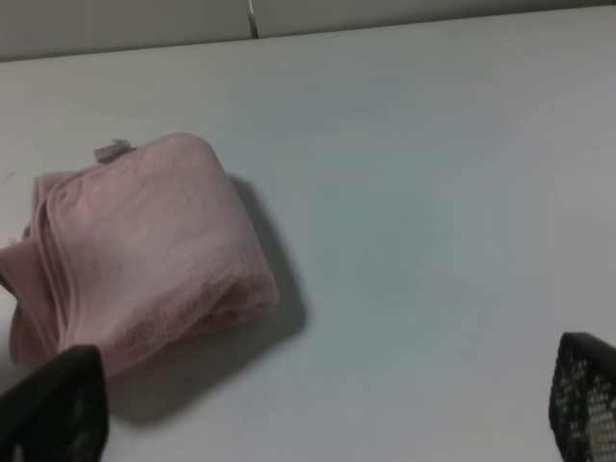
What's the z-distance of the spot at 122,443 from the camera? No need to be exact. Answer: Close to 39 centimeters.
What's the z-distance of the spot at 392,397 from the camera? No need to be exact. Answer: Close to 39 centimeters.
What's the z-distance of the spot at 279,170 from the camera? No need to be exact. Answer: Close to 54 centimeters.
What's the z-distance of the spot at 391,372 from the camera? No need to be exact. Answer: Close to 41 centimeters.
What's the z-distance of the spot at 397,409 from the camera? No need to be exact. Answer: Close to 39 centimeters.
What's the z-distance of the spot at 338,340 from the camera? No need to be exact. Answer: Close to 43 centimeters.
